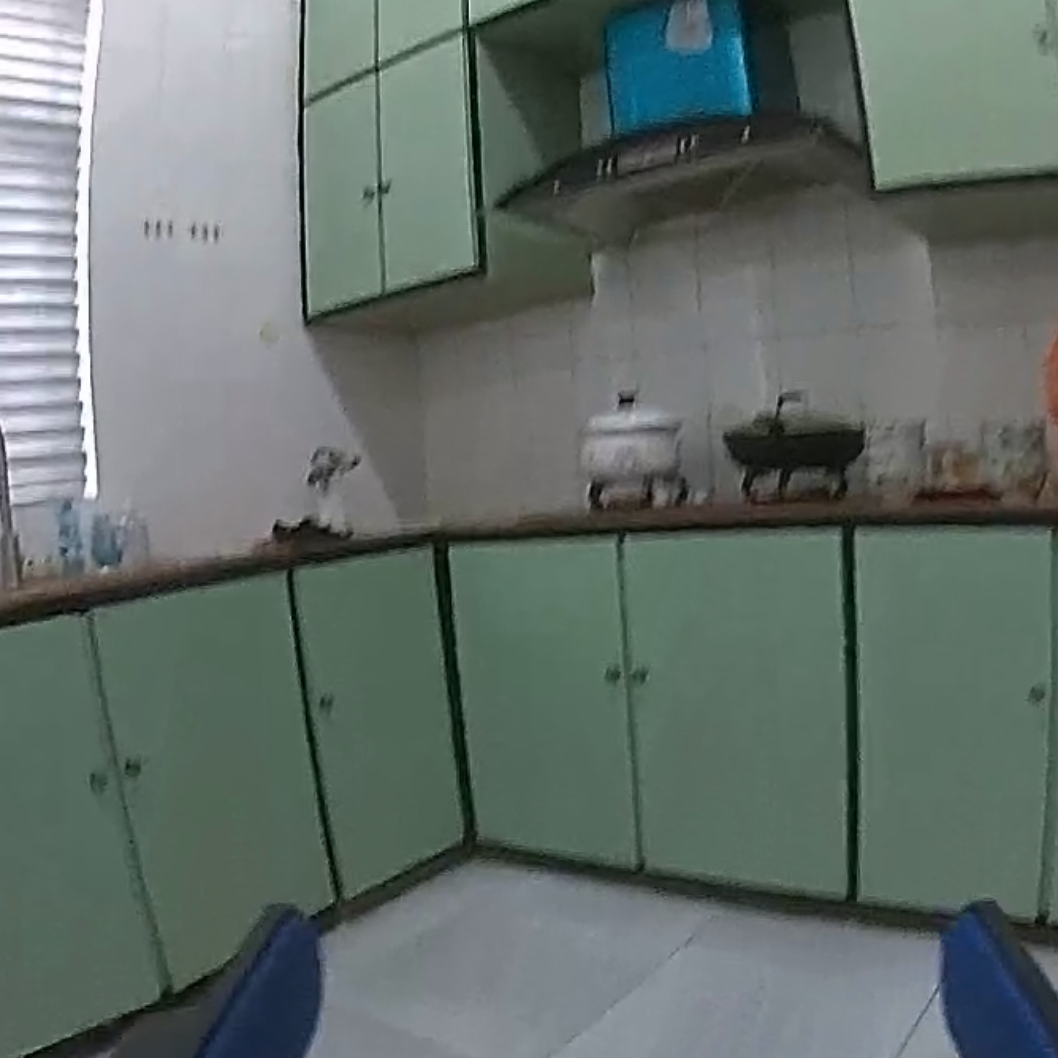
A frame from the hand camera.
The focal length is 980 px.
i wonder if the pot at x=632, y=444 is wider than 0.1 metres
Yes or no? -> yes
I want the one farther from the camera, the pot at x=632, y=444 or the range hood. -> pot
